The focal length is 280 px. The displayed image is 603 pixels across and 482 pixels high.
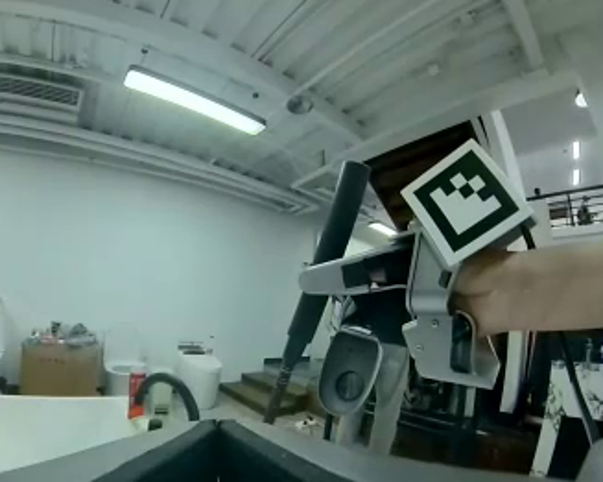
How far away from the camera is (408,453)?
2.460m

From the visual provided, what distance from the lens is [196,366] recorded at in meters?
3.131

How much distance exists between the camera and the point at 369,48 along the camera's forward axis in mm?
2742

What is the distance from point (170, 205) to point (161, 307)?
157.9cm

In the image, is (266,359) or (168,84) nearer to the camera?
(168,84)

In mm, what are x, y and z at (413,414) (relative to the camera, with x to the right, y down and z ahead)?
(1200, 1636, 2507)

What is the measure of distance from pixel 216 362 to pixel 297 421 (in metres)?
1.307

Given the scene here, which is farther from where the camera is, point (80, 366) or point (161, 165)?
point (161, 165)

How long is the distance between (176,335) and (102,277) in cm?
138.0

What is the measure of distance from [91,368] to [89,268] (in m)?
1.552

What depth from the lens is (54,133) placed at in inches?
98.87

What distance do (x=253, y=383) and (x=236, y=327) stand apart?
972mm

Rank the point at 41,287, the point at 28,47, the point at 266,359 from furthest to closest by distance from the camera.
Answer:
the point at 266,359, the point at 41,287, the point at 28,47

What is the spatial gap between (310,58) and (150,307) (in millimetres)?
3701

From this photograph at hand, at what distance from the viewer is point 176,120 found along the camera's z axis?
3.529 meters

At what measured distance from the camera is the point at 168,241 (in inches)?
151.36

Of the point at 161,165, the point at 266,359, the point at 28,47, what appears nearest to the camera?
the point at 28,47

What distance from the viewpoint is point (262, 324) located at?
484.3 cm

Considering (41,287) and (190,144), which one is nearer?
(41,287)

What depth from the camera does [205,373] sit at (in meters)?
3.103

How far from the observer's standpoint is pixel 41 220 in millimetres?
2597

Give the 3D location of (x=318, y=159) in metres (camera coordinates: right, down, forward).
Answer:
(0.290, -1.300, 4.614)

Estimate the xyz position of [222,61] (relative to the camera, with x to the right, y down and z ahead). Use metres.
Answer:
(-0.655, -1.742, 2.442)
